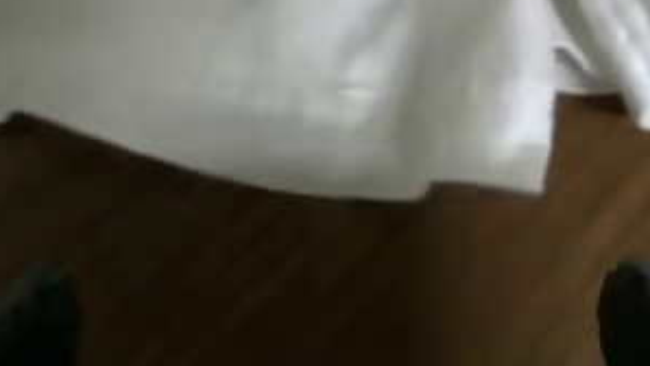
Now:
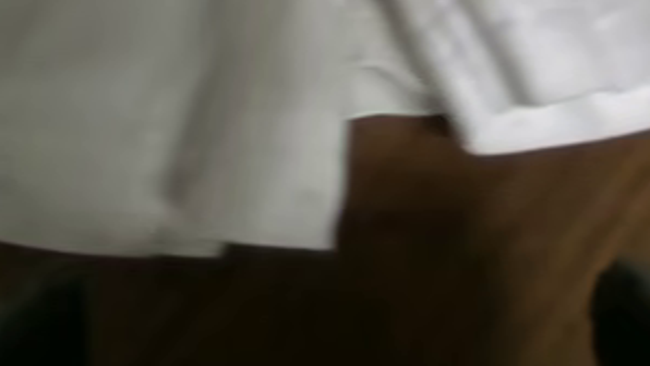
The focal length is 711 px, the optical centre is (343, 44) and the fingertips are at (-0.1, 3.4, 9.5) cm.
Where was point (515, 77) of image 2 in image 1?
out of view
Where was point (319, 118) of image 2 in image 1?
[535, 82]
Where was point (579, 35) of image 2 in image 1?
out of view
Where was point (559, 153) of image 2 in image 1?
out of view
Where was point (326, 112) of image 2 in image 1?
[540, 77]
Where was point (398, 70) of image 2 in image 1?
[577, 53]
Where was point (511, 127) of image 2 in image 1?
out of view
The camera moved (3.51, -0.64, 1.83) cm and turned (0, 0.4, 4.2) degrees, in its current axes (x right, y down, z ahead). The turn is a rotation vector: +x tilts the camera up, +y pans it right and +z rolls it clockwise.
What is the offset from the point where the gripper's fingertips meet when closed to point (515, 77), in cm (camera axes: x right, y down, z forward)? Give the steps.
Same point in image 1: out of view, so can't triangulate
Depth by eye ≈ 10.8 cm
Right of the camera = (x − centre x) × depth ÷ focal length = (515 − 343) × 10.8 ÷ 711 = 2.6 cm
Down from the camera = (y − centre y) × depth ÷ focal length = (77 − 44) × 10.8 ÷ 711 = 0.5 cm
Offset = (right, down, depth) − fingertips = (2.6, 0.5, 10.8) − (-0.1, 3.4, 9.5) = (2.7, -2.9, 1.3) cm
Between the fingers? no
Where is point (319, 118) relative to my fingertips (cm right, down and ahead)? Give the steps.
Same point in image 1: (535, 82)
Lens distortion: small
With the camera's turn undone = (535, 82) rotated by (0, -0.4, -4.2) degrees = (532, 68)
Shift in x = 532 − 319 = 213 px
Pixels from centre = 532 − 343 = 189 px
Depth = (focal length × move right − pixels from centre × move ahead) ÷ shift = (711 × 3.51 − 189 × 1.83) ÷ 213 = (2495.61 − 345.87) ÷ 213 = 2149.74 ÷ 213 = 10.1 cm
Right of the camera = (x − centre x) × depth ÷ focal length = (319 − 343) × 10.1 ÷ 711 = -0.3 cm
Down from the camera = (y − centre y) × depth ÷ focal length = (118 − 44) × 10.1 ÷ 711 = 1.1 cm
Offset = (right, down, depth) − fingertips = (-0.3, 1.1, 10.1) − (-0.1, 3.4, 9.5) = (-0.2, -2.3, 0.6) cm
Between the fingers? no
